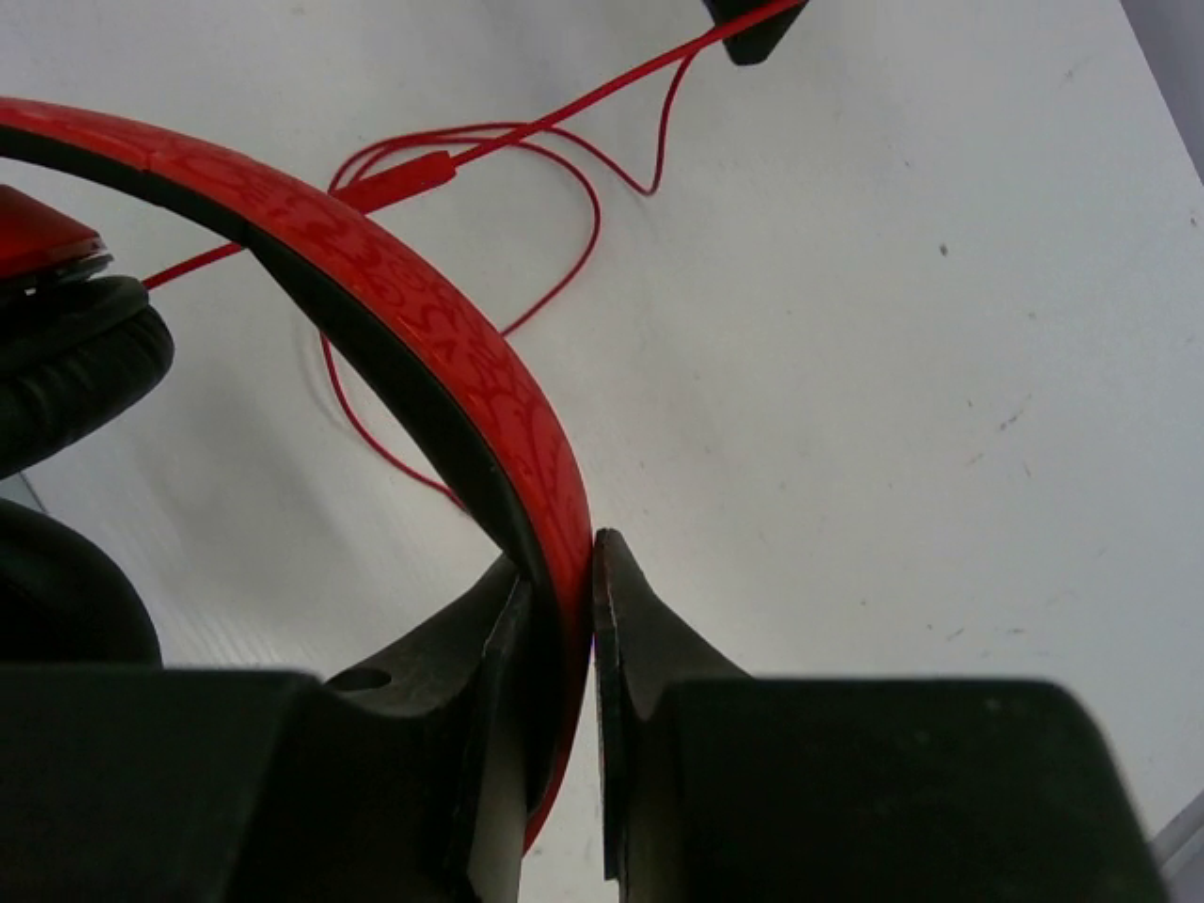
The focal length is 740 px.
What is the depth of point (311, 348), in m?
0.349
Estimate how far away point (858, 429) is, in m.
0.422
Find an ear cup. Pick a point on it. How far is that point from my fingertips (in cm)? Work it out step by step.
Where the fingertips would meet: at (571, 545), depth ≈ 14.9 cm
Ear cup: at (68, 394), depth ≈ 12.3 cm
Forward = object depth − fingertip depth = 12.3 − 14.9 = -2.6 cm
Right of the fingertips ≈ -8.3 cm
Down from the fingertips ≈ -2.8 cm
Total distance = √(forward² + right² + down²) = √((-2.6)² + (-8.3)² + (-2.8)²) = 9.1 cm
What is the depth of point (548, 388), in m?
0.377
